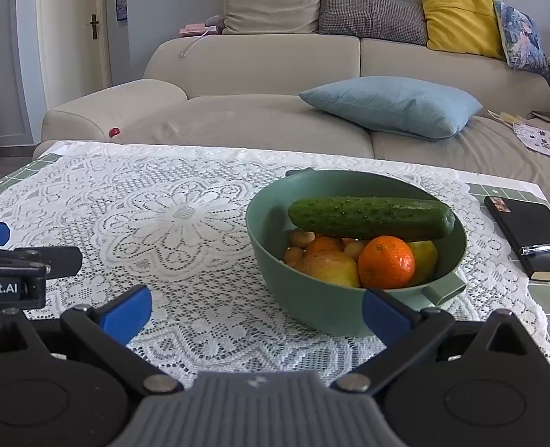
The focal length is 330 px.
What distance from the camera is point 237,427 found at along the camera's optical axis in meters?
0.045

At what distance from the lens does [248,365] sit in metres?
0.240

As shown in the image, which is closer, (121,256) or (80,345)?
(80,345)

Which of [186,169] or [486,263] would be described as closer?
[486,263]

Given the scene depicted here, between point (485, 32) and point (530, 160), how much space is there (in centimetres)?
81.7

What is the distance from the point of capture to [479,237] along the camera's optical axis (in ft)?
1.281

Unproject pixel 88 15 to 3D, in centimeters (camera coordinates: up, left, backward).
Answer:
(188.6, 168.2, -217.5)

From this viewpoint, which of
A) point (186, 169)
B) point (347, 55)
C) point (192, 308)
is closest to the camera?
point (192, 308)

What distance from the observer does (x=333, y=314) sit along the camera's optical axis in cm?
22.3

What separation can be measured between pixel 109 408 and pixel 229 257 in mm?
316

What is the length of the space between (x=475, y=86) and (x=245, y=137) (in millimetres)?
1064

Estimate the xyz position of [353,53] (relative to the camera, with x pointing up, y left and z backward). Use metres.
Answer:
(0.699, -0.333, -1.201)

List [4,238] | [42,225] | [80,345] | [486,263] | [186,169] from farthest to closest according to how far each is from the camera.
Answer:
[186,169], [42,225], [486,263], [4,238], [80,345]

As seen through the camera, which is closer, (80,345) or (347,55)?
(80,345)

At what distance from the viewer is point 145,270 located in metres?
0.335

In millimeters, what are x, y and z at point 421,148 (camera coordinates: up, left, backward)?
(173, -347, -705)

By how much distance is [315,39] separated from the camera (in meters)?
1.226

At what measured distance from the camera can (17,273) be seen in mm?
101

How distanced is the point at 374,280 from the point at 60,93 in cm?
290.5

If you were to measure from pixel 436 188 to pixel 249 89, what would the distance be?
1003 millimetres

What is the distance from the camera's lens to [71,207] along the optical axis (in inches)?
17.88

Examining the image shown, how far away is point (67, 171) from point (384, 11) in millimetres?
1330

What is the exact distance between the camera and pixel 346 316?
8.68 inches
